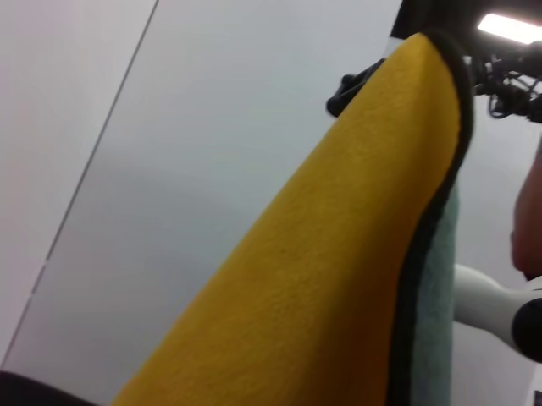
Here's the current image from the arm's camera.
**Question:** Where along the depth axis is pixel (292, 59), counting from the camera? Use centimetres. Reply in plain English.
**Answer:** The camera sees pixel (292, 59) at a depth of 85.3 centimetres.

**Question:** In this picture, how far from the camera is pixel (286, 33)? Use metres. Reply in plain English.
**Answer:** Pixel (286, 33) appears at a camera distance of 0.858 metres.

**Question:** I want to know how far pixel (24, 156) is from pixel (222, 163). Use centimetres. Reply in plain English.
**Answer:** The vector from pixel (24, 156) to pixel (222, 163) has a length of 28.6 centimetres.

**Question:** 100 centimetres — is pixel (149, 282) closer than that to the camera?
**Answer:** yes

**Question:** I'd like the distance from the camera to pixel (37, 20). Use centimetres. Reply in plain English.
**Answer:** The estimated depth of pixel (37, 20) from the camera is 62.2 centimetres.

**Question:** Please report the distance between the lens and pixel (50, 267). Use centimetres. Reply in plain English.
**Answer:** From where the picture was taken, pixel (50, 267) is about 78.8 centimetres away.

